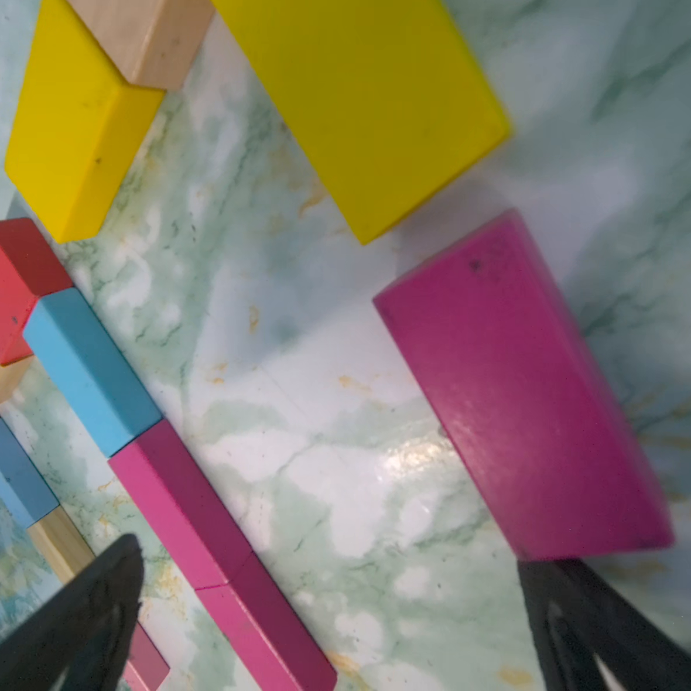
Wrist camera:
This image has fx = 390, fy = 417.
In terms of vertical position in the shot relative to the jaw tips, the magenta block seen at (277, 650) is further down.
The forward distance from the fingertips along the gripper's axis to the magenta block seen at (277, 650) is 1.8 cm.
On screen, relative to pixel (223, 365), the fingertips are lower.
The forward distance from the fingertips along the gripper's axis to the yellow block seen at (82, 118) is 4.7 cm.
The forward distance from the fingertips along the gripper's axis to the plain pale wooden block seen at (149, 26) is 3.7 cm.
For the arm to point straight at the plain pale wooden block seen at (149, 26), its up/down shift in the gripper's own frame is 10.5 cm up.
